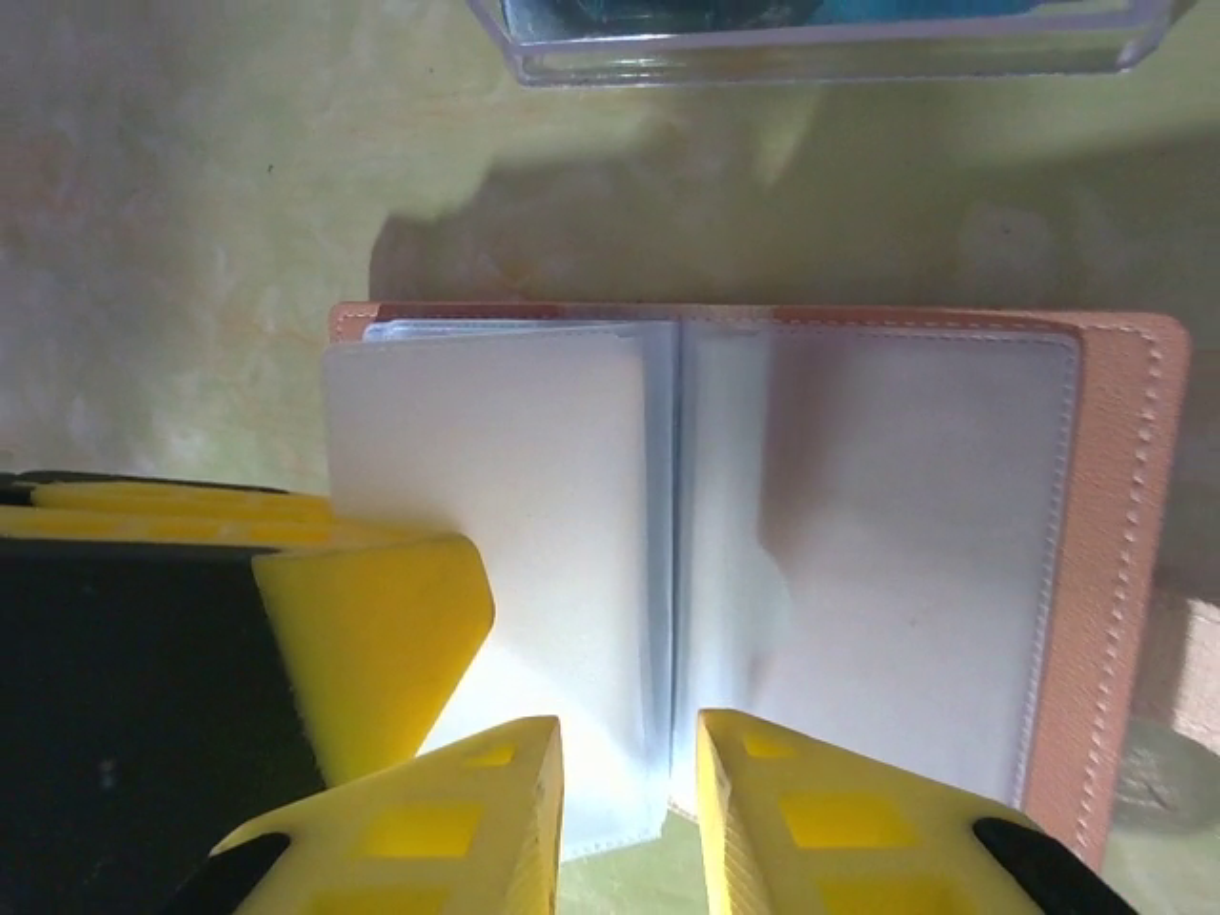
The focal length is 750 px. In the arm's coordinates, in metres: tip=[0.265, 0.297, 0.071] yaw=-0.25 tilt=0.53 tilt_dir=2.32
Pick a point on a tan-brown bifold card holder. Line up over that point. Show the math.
Tan-brown bifold card holder: at (866, 528)
Spot straight below the gripper: (740, 623)
Gap right in the picture ≈ 0.022 m
Gap up in the picture ≈ 0.019 m
Picture right, in the arm's axes = (cos(yaw), sin(yaw)) = (cos(-0.25), sin(-0.25)) = (0.969, -0.247)
Picture up, in the arm's axes = (-sin(yaw), cos(yaw)) = (0.247, 0.969)
Move = gap right × picture right + gap up × picture up = 0.022 × (0.969, -0.247) + 0.019 × (0.247, 0.969) = (0.026, 0.013) m
New position = tip + move = (0.265, 0.297) + (0.026, 0.013) = (0.291, 0.310) m
Length of the move = √(0.026² + 0.013²) = 0.029 m
Lined up to begin with (within 0.02 m)? 0.029 ≥ 0.02, so no
